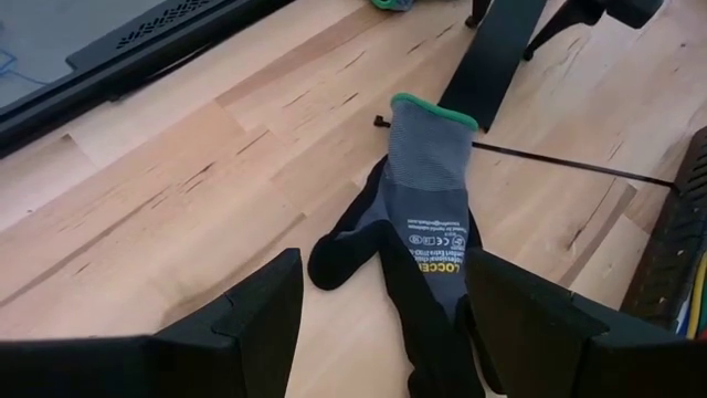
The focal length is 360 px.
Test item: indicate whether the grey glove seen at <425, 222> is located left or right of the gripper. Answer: right
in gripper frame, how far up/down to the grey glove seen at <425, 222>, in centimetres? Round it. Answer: 5 cm down
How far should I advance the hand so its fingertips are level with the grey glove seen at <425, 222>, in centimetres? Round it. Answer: about 14 cm
